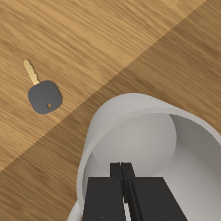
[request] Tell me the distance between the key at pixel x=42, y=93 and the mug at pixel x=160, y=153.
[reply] I get 12.0 cm.
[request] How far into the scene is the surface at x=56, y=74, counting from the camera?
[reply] 24.5 cm or so.
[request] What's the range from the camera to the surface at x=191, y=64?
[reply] The surface at x=191, y=64 sits about 24.7 cm away.
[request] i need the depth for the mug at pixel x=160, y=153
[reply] 25.3 cm or so.
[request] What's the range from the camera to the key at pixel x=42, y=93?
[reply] Looks like 24.3 cm.
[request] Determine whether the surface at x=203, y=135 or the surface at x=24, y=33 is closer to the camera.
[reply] The surface at x=203, y=135.
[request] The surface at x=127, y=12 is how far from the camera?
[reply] The surface at x=127, y=12 sits about 24.0 cm away.
